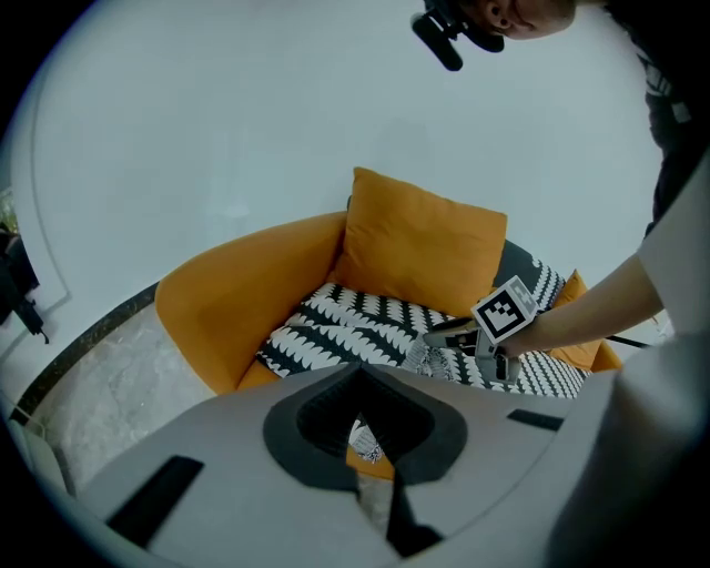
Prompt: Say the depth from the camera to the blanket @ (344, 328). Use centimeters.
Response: I'd say 29.8 centimeters.

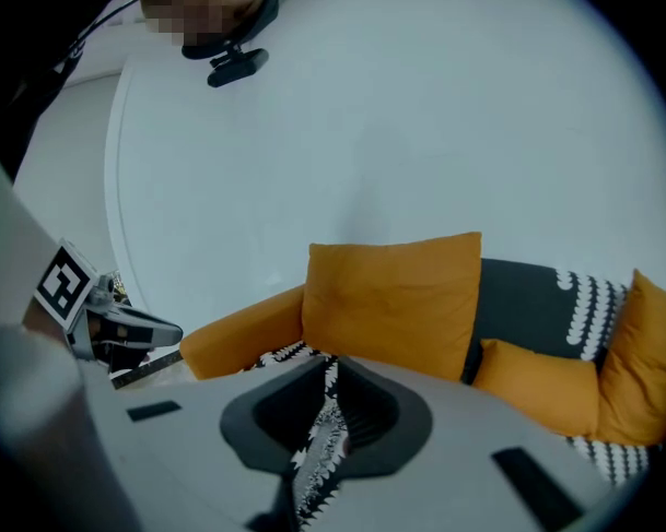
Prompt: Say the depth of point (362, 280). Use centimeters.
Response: I'd say 42.9 centimeters.

